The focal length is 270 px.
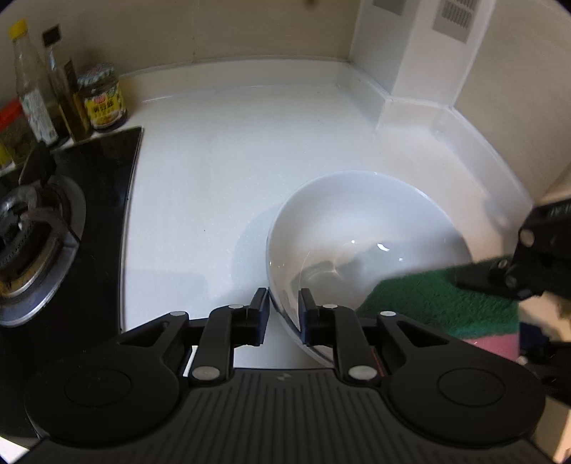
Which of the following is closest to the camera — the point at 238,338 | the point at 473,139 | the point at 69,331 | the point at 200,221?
the point at 238,338

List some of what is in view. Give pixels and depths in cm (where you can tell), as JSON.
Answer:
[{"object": "sponge", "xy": [428, 303]}, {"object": "burner", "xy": [36, 228]}, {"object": "jar", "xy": [104, 96], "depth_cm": 27.7}, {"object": "white bowl", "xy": [357, 221], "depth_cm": 20.6}, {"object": "white counter", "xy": [221, 150], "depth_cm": 31.4}]

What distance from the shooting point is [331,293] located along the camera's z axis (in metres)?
0.198

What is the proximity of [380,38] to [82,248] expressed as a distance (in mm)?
488

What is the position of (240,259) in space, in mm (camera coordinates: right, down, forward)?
(-40, 22, 235)

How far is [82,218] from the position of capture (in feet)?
0.747

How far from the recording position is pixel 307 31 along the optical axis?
358 millimetres

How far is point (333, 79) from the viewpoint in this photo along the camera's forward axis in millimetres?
436

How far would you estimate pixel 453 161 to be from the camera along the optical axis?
36.6 cm

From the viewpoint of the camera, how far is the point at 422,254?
0.631ft

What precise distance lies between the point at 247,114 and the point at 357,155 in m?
0.170

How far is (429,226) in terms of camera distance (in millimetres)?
184

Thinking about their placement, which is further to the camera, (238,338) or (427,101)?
(427,101)

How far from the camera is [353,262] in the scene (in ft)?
0.702

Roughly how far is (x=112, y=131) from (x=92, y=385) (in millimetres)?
403

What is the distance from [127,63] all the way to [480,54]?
1.898 feet

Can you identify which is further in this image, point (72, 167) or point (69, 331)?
point (72, 167)

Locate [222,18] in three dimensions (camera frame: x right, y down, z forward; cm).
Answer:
(-9.9, -33.6, 30.6)
